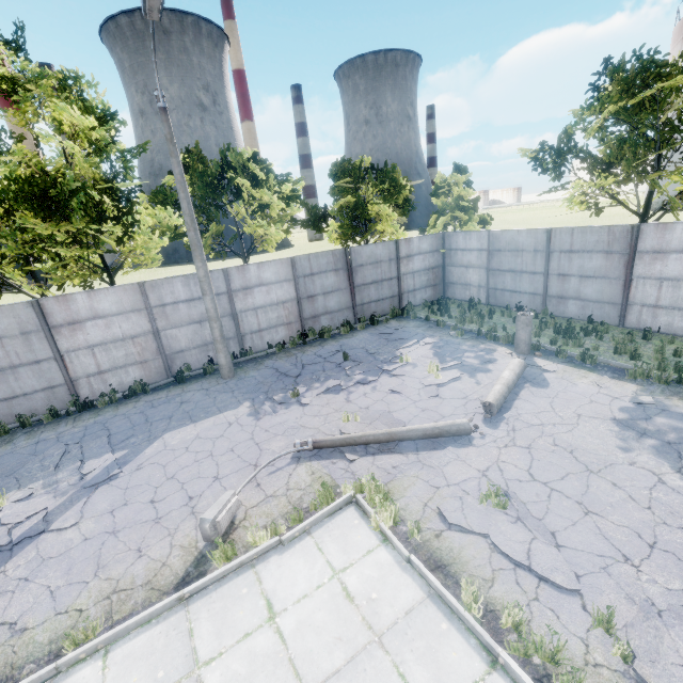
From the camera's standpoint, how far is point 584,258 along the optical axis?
13.3 m

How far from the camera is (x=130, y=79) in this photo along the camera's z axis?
66375 mm

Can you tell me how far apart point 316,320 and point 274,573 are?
11.6 m

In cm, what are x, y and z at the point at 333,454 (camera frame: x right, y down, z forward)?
(-18, 257, 780)

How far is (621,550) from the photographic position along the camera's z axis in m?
5.01

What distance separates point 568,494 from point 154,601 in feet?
22.8

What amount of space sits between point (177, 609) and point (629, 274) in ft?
52.1

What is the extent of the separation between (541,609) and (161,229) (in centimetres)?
1680

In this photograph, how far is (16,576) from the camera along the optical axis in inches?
225

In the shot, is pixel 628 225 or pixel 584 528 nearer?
pixel 584 528

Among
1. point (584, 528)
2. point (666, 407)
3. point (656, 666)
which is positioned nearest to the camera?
point (656, 666)

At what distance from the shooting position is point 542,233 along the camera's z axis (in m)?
14.3

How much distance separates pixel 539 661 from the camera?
3916 millimetres

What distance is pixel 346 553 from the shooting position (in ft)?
17.9

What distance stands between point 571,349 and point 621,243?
4366 millimetres

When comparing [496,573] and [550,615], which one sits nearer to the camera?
[550,615]

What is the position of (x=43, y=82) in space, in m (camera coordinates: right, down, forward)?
(-8.91, -7.73, 10.20)

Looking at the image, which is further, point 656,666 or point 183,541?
point 183,541

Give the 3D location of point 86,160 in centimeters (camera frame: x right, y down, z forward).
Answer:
(-862, -613, 1157)

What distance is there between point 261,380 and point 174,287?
185 inches

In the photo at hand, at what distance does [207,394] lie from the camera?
11469mm

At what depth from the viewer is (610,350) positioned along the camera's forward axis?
11203 millimetres

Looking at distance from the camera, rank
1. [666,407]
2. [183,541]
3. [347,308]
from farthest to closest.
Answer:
[347,308] → [666,407] → [183,541]
